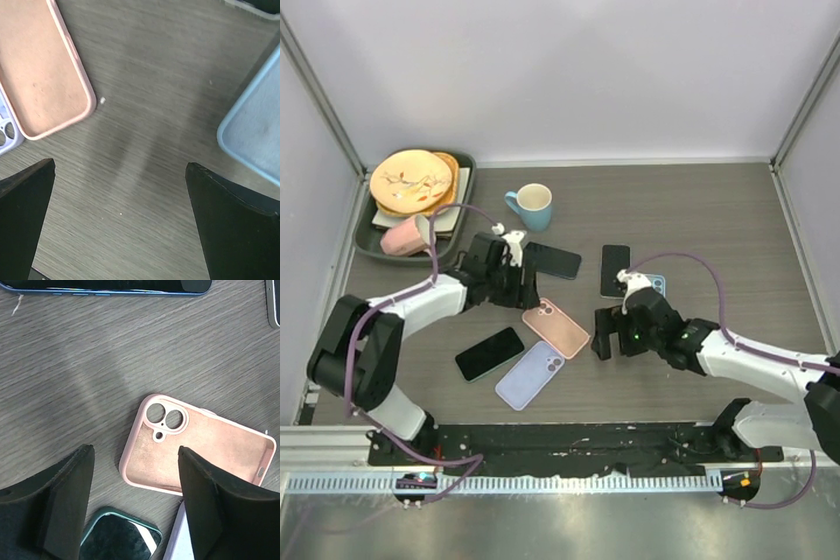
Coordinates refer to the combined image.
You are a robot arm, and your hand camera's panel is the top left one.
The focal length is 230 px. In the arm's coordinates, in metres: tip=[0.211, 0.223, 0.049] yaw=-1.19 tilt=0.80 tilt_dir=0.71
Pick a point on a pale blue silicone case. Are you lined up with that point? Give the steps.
Pale blue silicone case: at (271, 133)
Going straight down, the gripper lands at: (133, 156)
Offset right in the picture: about 0.094 m
Offset up in the picture: about 0.023 m
Picture right, in the arm's axes = (cos(yaw), sin(yaw)) = (cos(-1.19), sin(-1.19)) = (0.372, -0.928)
Picture up, in the arm's axes = (-sin(yaw), cos(yaw)) = (0.928, 0.372)
Move = offset right * picture right + offset up * picture up = 0.094 * (0.372, -0.928) + 0.023 * (0.928, 0.372) = (0.056, -0.079) m
New position = tip + move = (0.211, 0.223) + (0.056, -0.079) = (0.267, 0.144) m
Length of the move = sqrt(0.056^2 + (-0.079)^2) = 0.097 m
Lined up (within 0.02 m)? 0.097 >= 0.02, so no
